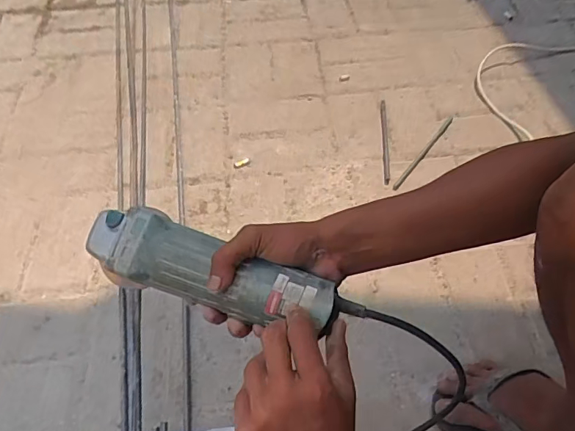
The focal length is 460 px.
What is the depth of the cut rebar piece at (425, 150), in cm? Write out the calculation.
Endpoints: (454, 115), (393, 190)
True size: about 18.5 cm
Apparent size = sqrt((454 - 393)^2 + (190 - 115)^2) = 97 px
Distance = focal length * true size / apparent size = 460 * 18.5 / 97 = 87.7 cm
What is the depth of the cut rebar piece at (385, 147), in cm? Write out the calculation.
Endpoints: (382, 99), (387, 185)
True size: about 16.7 cm
Apparent size = sqrt((387 - 382)^2 + (185 - 99)^2) = 86 px
Distance = focal length * true size / apparent size = 460 * 16.7 / 86 = 89.3 cm
